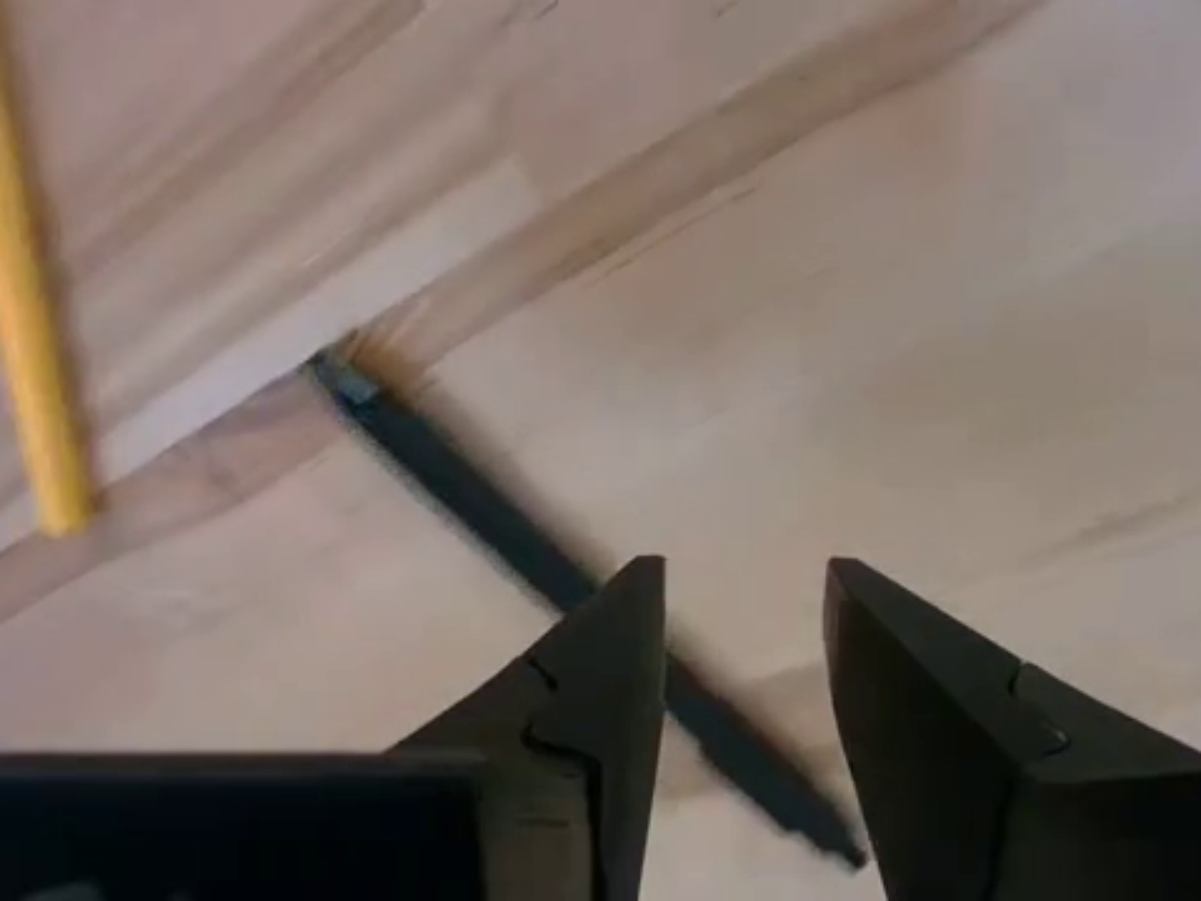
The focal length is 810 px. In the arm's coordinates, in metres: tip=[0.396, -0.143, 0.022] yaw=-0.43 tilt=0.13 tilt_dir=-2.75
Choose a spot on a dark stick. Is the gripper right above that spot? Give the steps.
Dark stick: at (466, 501)
Going straight down, the gripper lands at: (759, 493)
Gap right in the image ≈ -0.051 m
Gap up in the image ≈ -0.004 m
Image right, in the arm's axes = (cos(yaw), sin(yaw)) = (cos(-0.43), sin(-0.43)) = (0.909, -0.417)
Image up, in the arm's axes = (-sin(yaw), cos(yaw)) = (0.417, 0.909)
Move = gap right * image right + gap up * image up = -0.051 * (0.909, -0.417) + (-0.004) * (0.417, 0.909) = (-0.048, 0.018) m
Goal = tip + move = (0.396, -0.143) + (-0.048, 0.018) = (0.348, -0.125) m
Distance to move = sqrt((-0.048)^2 + 0.018^2) = 0.051 m
Lined up (within 0.02 m)? 0.051 >= 0.02, so no
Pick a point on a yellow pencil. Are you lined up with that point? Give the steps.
Yellow pencil: at (3, 251)
Going straight down, the gripper lands at: (759, 493)
Gap right in the image ≈ -0.124 m
Gap up in the image ≈ 0.039 m
Image right, in the arm's axes = (cos(yaw), sin(yaw)) = (cos(-0.43), sin(-0.43)) = (0.909, -0.417)
Image up, in the arm's axes = (-sin(yaw), cos(yaw)) = (0.417, 0.909)
Move = gap right * image right + gap up * image up = -0.124 * (0.909, -0.417) + 0.039 * (0.417, 0.909) = (-0.096, 0.087) m
Goal = tip + move = (0.396, -0.143) + (-0.096, 0.087) = (0.300, -0.056) m
Distance to move = sqrt((-0.096)^2 + 0.087^2) = 0.130 m
Lined up (within 0.02 m)? 0.130 >= 0.02, so no
